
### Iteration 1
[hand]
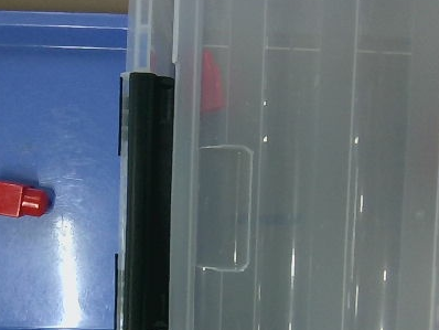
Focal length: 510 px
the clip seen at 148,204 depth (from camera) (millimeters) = 340

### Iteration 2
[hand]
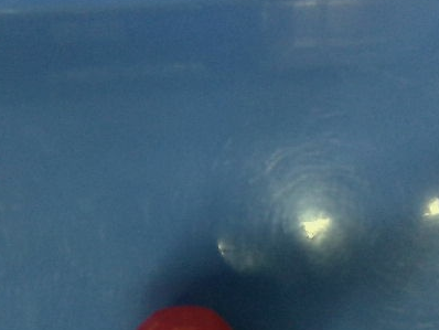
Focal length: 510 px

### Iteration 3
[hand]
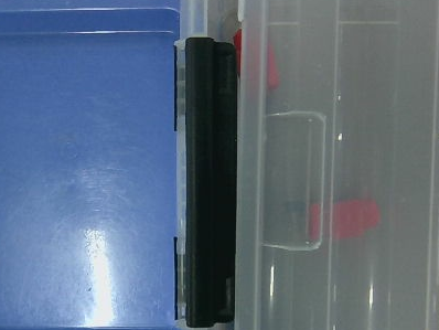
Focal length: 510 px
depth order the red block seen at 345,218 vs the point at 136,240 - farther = point at 136,240
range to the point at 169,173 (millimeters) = 491
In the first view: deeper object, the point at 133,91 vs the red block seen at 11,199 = red block seen at 11,199
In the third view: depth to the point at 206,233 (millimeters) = 317
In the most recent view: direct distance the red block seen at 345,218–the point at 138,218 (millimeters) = 225
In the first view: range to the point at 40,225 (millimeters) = 505
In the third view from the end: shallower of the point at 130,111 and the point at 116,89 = point at 130,111
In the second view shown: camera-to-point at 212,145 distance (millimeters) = 153
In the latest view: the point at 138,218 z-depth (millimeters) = 488
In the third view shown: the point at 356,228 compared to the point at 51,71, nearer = point at 356,228
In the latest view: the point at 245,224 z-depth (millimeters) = 319
